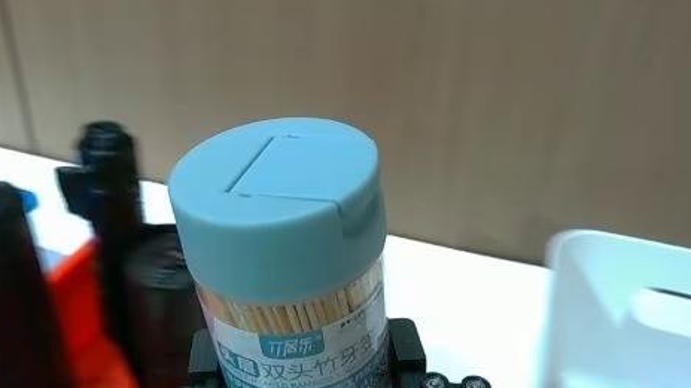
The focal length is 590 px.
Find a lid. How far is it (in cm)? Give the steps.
Pixel: (276, 198)
Opposite edges: (176, 222), (381, 199)
Apparent size = sqrt((381 - 176)^2 + (222 - 199)^2) = 206 px
Physical size: about 4.1 cm
Depth = focal length * physical size / apparent size = 590 * 4.1 / 206 = 11.7 cm
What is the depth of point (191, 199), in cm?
11.5
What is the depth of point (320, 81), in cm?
51.2
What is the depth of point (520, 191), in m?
0.489
